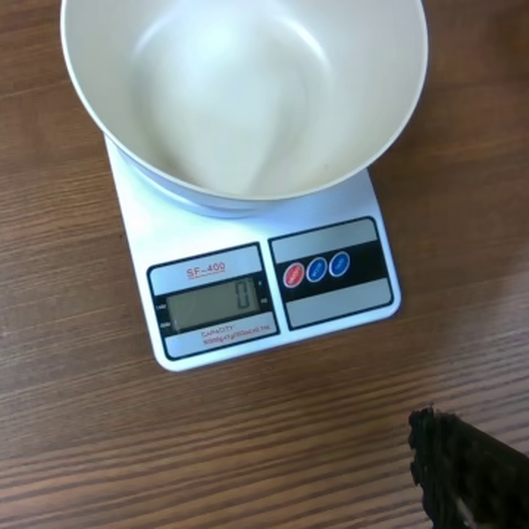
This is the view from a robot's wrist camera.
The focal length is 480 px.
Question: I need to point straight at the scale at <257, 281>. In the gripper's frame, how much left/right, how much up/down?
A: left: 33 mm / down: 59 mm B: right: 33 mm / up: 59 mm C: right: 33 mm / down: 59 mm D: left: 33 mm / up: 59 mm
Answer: C: right: 33 mm / down: 59 mm

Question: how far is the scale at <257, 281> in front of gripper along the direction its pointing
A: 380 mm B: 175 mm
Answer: B: 175 mm

